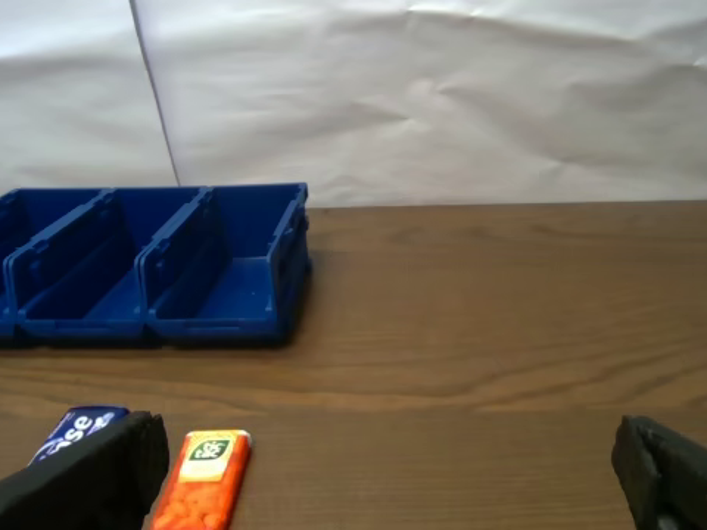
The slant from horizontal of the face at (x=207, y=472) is 1°.
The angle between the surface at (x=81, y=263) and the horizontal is 90°.
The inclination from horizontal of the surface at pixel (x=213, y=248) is 90°.
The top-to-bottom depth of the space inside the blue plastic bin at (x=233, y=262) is 8.0 cm.
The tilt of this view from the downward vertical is 60°.
